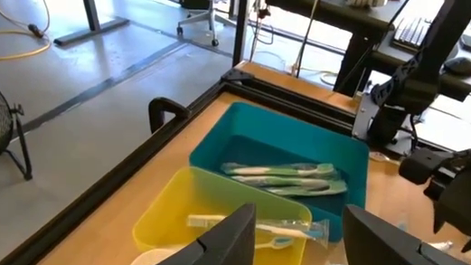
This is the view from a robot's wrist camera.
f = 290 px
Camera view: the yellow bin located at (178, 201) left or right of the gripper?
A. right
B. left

B

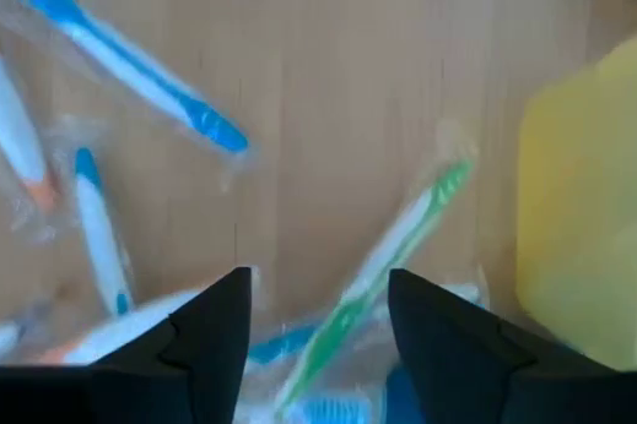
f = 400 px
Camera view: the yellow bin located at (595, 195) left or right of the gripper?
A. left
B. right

B

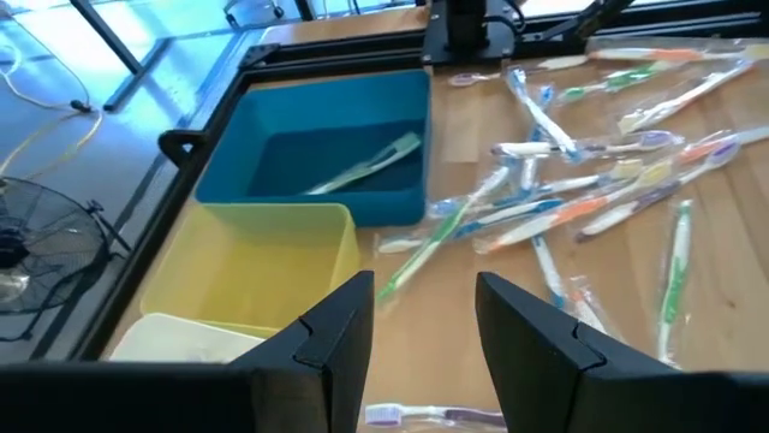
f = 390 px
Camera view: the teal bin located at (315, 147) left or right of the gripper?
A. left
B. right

A

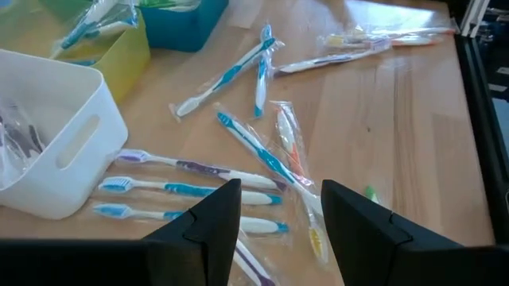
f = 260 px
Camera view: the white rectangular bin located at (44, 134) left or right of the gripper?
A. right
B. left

B

